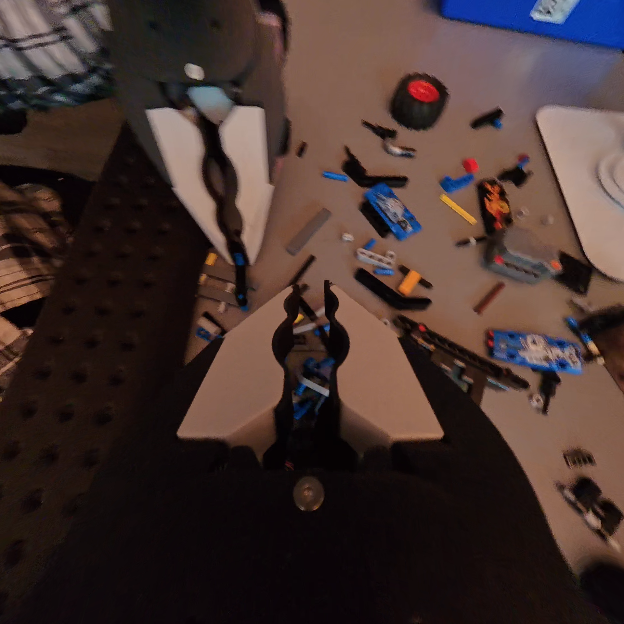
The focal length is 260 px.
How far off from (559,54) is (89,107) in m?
1.750

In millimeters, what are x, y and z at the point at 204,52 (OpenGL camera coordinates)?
(-55, 132, -133)

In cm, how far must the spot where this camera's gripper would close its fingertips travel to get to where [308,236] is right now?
9.1

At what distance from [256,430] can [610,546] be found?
261mm

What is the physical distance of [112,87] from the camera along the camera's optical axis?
0.242m

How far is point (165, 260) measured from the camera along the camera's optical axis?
18.9cm

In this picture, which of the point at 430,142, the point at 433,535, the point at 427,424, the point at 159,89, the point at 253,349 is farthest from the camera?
the point at 430,142

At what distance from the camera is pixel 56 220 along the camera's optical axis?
30.9 cm

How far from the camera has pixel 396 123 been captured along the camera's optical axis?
28.8 centimetres

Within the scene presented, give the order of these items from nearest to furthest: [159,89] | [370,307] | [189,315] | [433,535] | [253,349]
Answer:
[433,535] < [253,349] < [159,89] < [189,315] < [370,307]

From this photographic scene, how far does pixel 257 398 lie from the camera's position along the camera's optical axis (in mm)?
72

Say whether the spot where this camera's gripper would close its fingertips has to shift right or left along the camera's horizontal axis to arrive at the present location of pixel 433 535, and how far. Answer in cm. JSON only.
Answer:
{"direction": "right", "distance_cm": 2.0}

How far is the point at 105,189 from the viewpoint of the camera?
0.685 ft

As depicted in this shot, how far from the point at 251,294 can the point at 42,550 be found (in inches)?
6.99

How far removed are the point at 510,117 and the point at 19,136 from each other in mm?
1784

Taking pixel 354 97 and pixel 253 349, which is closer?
pixel 253 349

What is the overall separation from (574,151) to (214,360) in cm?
42.3

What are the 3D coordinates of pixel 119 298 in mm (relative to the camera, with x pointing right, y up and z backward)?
(-131, 9, -178)

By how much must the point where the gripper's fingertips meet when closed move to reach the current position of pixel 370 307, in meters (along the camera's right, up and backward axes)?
(0.047, -0.011, -0.061)

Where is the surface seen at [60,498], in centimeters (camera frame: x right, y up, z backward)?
(-13.4, -9.9, -13.9)

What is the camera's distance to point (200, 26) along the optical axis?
128mm

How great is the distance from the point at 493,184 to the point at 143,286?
0.323 metres

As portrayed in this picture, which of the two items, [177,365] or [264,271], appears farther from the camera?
[264,271]

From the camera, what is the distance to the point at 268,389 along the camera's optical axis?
0.074 metres

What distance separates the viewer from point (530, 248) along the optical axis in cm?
21.5

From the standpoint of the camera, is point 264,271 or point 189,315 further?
point 264,271

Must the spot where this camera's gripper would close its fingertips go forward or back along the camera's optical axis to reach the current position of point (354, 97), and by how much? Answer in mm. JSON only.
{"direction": "forward", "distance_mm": 144}
